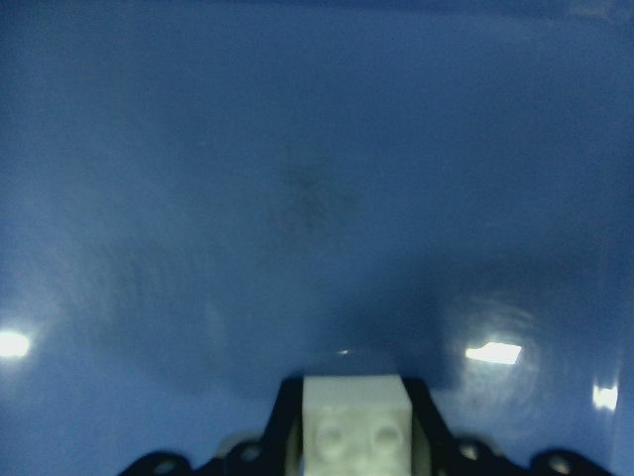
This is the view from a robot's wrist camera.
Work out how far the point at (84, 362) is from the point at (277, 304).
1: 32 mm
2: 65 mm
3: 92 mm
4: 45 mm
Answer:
2
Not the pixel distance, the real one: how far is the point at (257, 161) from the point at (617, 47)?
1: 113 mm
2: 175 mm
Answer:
1
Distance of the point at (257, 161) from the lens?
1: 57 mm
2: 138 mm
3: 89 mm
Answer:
2
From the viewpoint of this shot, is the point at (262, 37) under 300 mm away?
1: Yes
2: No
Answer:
1
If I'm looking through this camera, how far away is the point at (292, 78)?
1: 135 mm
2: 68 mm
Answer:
1
